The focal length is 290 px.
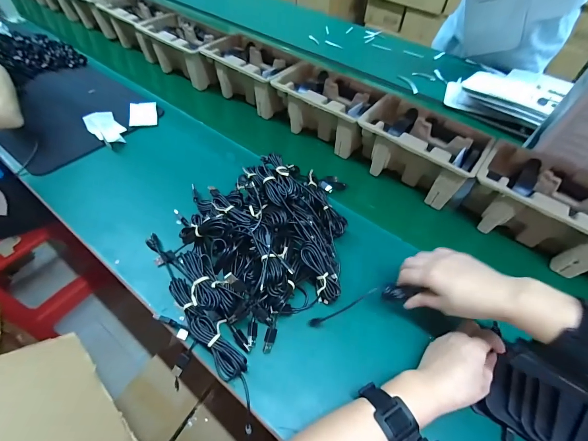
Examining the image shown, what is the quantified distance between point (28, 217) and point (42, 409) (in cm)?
67.3

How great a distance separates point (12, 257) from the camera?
80.2 cm

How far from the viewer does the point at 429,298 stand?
0.371 meters

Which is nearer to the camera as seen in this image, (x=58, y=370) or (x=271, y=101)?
(x=58, y=370)

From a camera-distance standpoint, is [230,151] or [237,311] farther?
[230,151]

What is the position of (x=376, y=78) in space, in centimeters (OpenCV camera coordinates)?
(25.2, -43.6, 88.6)

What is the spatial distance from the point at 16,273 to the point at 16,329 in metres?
0.657

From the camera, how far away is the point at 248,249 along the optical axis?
0.437 meters

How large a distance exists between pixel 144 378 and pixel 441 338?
78.7 centimetres

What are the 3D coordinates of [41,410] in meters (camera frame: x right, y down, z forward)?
(-0.318, 0.240, 0.365)

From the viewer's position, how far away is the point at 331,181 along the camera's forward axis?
0.591 m

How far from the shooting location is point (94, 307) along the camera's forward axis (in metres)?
1.080

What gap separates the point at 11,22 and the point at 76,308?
3.333 feet

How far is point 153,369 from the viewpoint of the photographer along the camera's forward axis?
0.808m

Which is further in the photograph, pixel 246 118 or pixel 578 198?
pixel 246 118

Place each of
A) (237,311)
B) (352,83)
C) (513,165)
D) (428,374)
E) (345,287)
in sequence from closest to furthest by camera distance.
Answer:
(428,374), (237,311), (345,287), (513,165), (352,83)

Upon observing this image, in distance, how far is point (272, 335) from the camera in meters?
0.388

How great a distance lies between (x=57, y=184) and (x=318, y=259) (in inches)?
19.89

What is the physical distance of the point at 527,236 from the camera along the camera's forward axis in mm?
515

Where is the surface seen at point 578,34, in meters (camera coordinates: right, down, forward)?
(1.351, -0.882, 1.375)

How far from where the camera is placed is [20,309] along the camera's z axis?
2.941 feet

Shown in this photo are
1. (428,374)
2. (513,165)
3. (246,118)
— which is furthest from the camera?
(246,118)

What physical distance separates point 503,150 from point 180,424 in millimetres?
973
